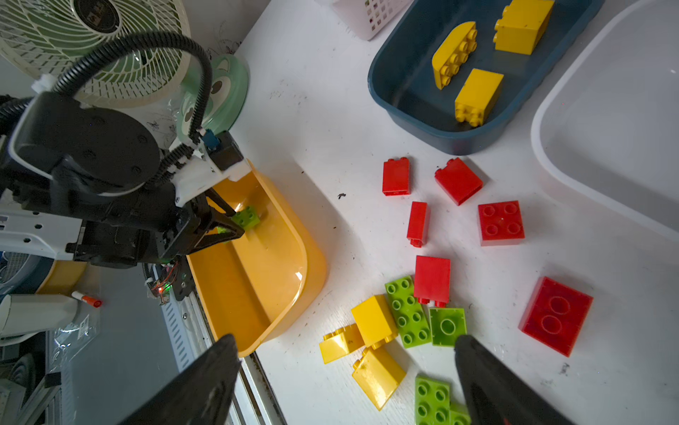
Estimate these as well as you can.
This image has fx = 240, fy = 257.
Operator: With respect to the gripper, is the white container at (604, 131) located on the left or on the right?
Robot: right
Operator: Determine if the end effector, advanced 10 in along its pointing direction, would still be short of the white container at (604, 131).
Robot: no
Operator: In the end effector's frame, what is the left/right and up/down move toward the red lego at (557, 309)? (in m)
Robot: right: 0.180 m, then down: 0.067 m
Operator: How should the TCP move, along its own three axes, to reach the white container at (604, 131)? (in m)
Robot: right: 0.244 m, then up: 0.051 m, then forward: 0.167 m
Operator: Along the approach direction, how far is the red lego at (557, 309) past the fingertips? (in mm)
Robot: 82 mm
